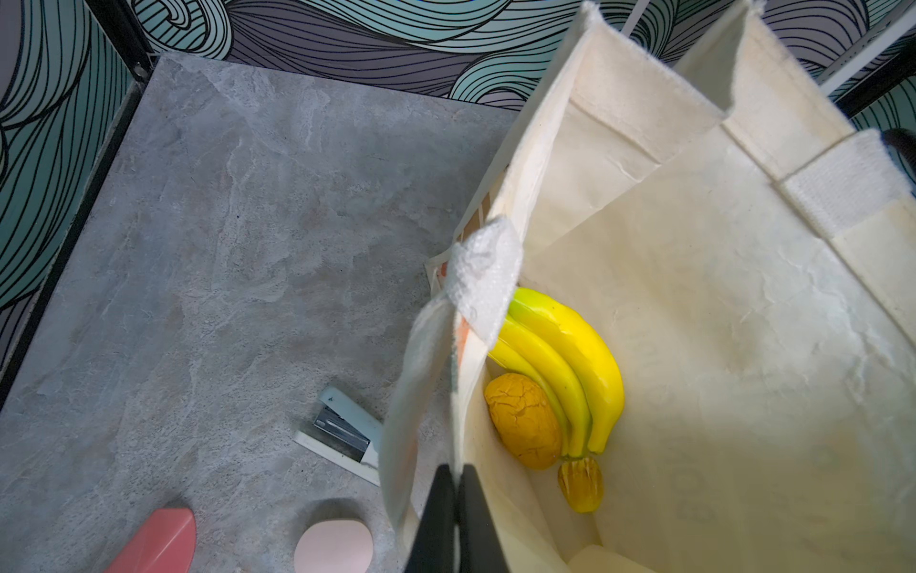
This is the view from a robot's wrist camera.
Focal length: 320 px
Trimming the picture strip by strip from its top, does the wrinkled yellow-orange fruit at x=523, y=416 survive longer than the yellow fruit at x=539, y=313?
yes
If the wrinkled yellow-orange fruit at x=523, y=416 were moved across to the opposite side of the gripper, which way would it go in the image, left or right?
left
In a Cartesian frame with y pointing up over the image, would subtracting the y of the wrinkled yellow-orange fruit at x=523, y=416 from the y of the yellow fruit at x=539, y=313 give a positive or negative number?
positive
